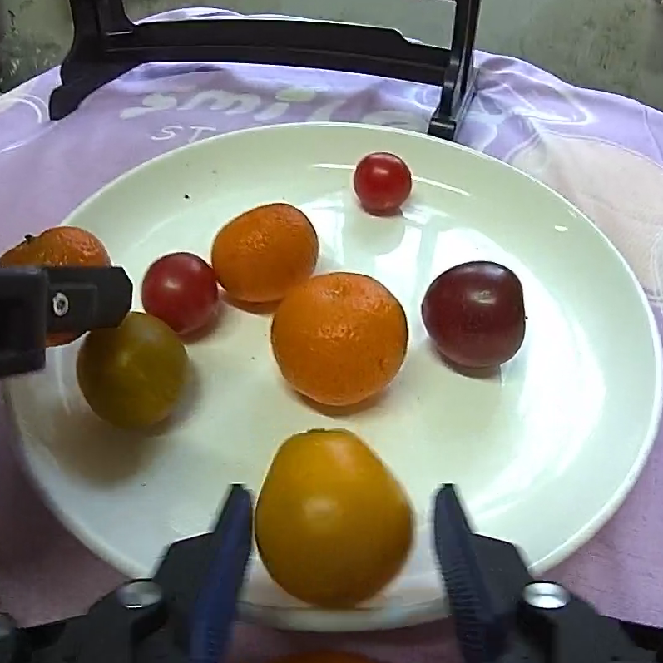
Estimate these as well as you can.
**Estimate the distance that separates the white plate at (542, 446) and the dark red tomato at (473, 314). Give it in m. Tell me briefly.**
~0.052 metres

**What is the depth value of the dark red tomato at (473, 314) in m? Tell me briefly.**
Looks like 0.172 metres.

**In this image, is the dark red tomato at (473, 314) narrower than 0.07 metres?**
yep

